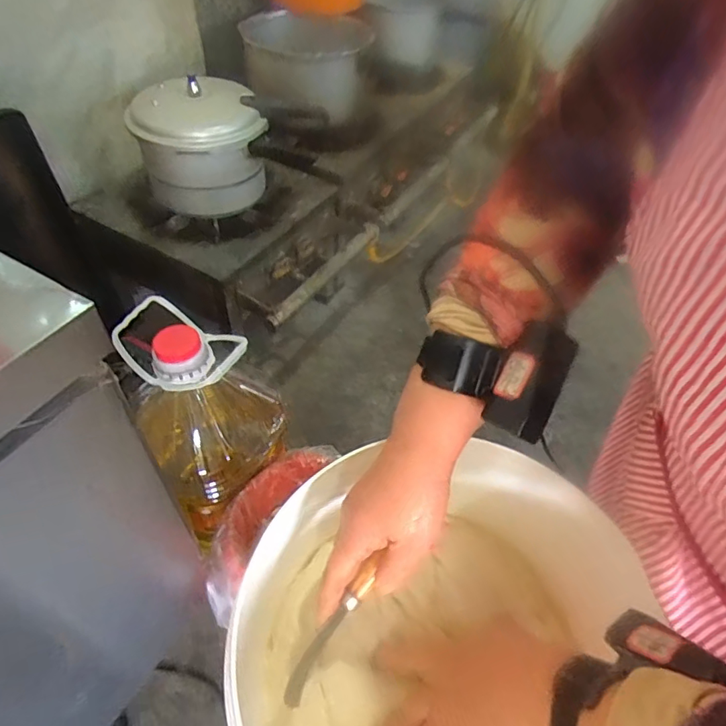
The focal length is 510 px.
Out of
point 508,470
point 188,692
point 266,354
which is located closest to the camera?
point 508,470

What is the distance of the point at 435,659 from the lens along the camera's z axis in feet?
1.336

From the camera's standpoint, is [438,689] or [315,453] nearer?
[438,689]

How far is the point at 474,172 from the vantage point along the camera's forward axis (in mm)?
1893

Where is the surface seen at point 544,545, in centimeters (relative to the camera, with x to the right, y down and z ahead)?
(17.6, 17.7, 49.4)

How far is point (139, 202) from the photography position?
3.743ft

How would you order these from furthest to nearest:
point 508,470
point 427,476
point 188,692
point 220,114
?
point 220,114, point 188,692, point 508,470, point 427,476

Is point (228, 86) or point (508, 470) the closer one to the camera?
point (508, 470)

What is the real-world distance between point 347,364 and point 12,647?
0.938m

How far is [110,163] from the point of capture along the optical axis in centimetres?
125.1

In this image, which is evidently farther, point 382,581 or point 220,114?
point 220,114

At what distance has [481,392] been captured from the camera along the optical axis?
331 millimetres

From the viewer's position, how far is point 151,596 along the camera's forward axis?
78.7cm

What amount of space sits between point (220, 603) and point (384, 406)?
64.9 cm

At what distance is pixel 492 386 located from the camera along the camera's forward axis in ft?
1.047

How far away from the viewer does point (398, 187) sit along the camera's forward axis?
1649mm

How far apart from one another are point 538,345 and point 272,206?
1.063m

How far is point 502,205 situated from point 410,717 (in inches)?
68.87

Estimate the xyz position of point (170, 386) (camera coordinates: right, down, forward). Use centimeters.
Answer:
(-27.7, 3.3, 73.0)

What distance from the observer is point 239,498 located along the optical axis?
83.9cm

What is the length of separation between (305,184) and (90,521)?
97.7 cm

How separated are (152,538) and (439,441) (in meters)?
0.607

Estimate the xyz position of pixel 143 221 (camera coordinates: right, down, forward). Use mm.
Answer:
(-496, -320, 1151)
